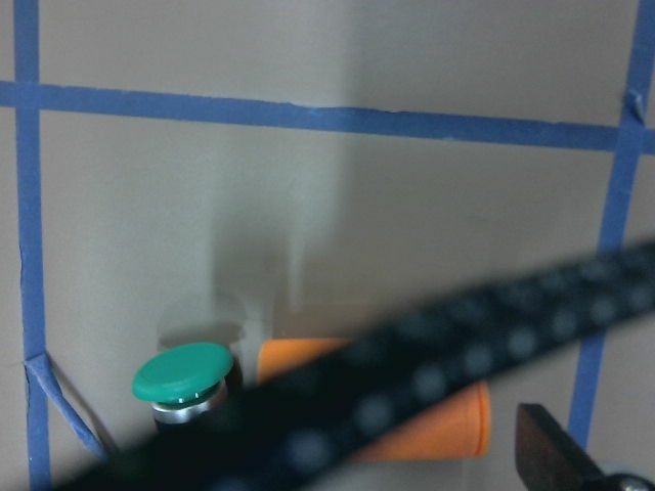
Input: Camera distance of the surface at column 567, row 143? Measure in meters. Digits only.
Output: 0.187
Input: Camera distance of the surface at column 306, row 321? Measure in meters. Digits only.
Output: 0.202
Input: The surface at column 47, row 429 is how far from the camera? Measure in meters. Digits only.
Output: 0.211
Input: How much distance separates the camera from the surface at column 75, row 265? Measure in meters. Digits only.
Output: 0.199
Input: What distance is the surface at column 391, row 241 from the camera at? Measure in meters. Digits only.
Output: 0.196
